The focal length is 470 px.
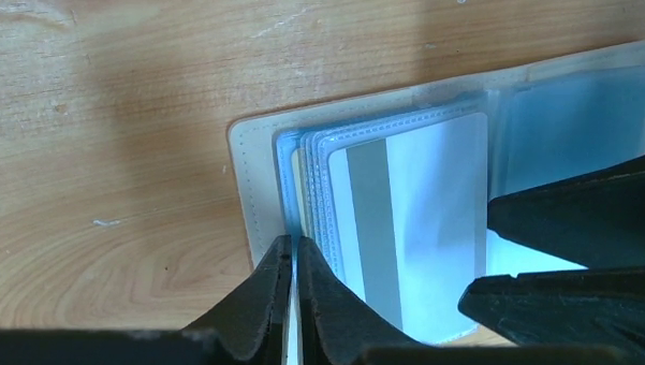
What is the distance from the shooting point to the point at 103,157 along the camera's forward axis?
0.412 feet

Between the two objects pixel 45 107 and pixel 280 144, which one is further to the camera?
pixel 280 144

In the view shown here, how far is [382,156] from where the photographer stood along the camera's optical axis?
5.62 inches

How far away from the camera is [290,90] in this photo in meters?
0.137

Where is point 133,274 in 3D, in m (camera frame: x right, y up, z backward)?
(-0.060, -0.029, -0.142)

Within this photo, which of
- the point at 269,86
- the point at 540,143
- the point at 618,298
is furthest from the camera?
the point at 540,143

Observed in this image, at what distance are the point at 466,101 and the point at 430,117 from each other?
0.016m

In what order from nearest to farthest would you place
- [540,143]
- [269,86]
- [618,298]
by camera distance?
1. [618,298]
2. [269,86]
3. [540,143]

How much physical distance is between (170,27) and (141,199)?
4.9 centimetres

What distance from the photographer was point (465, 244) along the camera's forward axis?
0.165 metres

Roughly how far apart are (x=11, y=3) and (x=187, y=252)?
0.269 ft

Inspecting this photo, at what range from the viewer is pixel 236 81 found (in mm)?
130

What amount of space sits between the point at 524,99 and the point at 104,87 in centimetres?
13.4

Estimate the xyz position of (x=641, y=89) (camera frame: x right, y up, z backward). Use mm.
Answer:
(119, 35, -180)

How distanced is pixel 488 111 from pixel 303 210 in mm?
70

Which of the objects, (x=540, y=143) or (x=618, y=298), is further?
(x=540, y=143)

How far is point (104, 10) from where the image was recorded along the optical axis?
112 millimetres

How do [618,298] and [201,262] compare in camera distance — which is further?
[201,262]

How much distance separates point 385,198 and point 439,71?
0.146ft

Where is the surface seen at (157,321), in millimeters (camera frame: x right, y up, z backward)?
(-56, -47, -151)

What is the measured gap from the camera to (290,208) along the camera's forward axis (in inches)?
5.85

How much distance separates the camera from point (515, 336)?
0.139 metres

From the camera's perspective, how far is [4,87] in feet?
0.363
